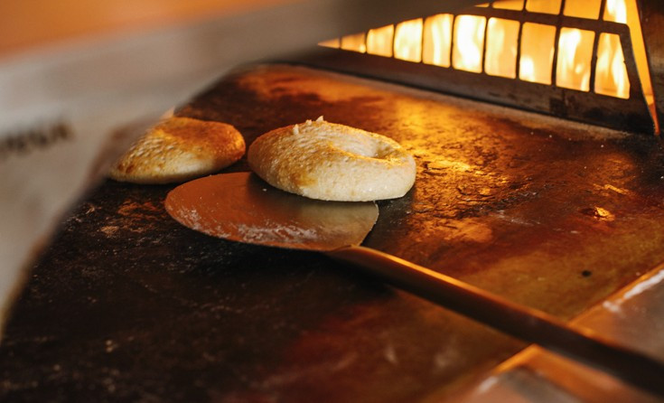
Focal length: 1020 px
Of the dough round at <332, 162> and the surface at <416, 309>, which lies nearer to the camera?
the surface at <416, 309>
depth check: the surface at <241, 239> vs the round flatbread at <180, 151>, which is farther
the round flatbread at <180, 151>
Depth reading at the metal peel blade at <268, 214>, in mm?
973 millimeters
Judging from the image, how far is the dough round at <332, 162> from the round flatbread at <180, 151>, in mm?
192 millimeters
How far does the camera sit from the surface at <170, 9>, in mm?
513 millimeters
